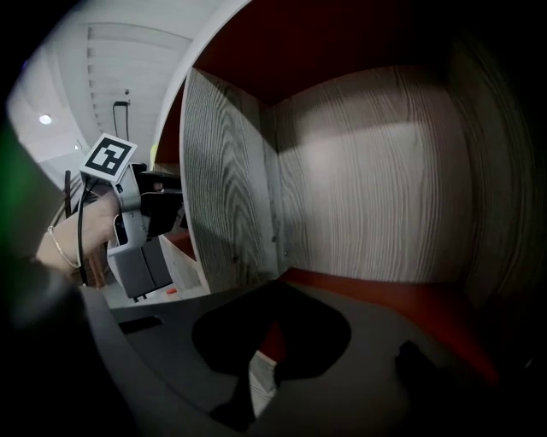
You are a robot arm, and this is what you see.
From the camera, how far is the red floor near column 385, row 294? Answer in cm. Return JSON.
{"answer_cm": 10.4}
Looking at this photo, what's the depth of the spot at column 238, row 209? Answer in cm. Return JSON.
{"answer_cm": 12.7}
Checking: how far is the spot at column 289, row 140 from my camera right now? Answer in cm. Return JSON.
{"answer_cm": 16.4}
